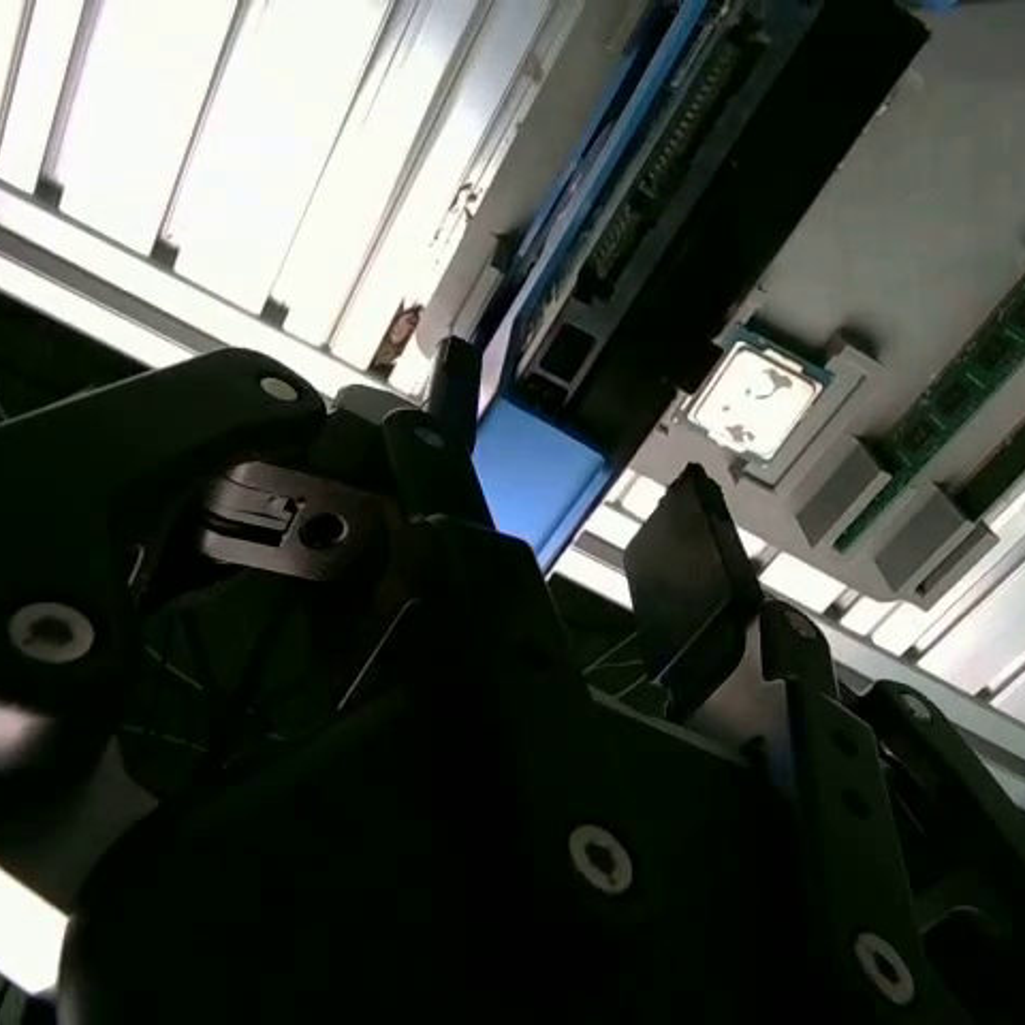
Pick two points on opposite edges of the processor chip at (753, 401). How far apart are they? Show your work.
Actual size ≈ 3.4 cm
Edges: (724, 447), (784, 356)
Apparent size = √((784 − 724)² + (447 − 356)²) = 109 px
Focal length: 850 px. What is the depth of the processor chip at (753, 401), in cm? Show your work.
Distance from the camera = focal length × actual size / apparent size = 850 × 3.4 / 109 = 26.5 cm
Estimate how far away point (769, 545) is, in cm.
31.7
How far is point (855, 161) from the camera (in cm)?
24.6
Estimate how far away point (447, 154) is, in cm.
25.8
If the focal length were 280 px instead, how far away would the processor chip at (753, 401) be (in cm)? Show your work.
Distance from the camera = focal length × actual size / apparent size = 280 × 3.4 / 109 = 8.7 cm
